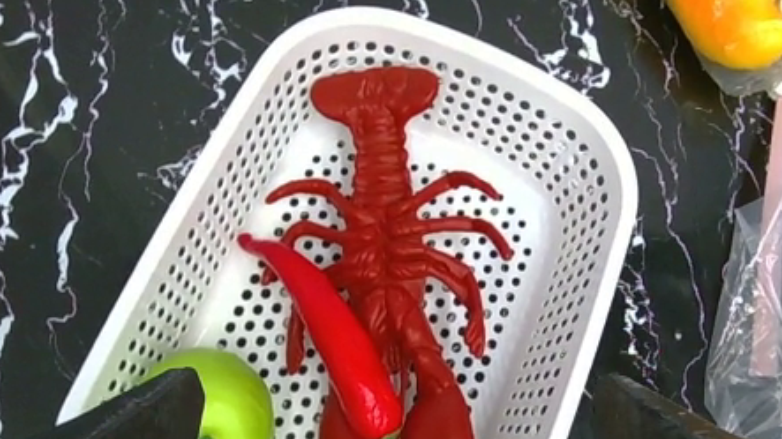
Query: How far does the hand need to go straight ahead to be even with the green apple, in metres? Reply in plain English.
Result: Estimated 0.099 m.
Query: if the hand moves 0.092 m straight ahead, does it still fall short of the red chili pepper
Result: Yes
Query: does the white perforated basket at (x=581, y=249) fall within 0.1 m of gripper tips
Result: No
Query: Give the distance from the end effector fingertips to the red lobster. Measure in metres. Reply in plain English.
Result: About 0.263 m from the red lobster.
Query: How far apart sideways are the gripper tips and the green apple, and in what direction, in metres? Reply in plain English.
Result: Around 0.095 m to the left.
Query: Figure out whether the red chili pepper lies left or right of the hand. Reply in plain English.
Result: Left, as far as I can tell.
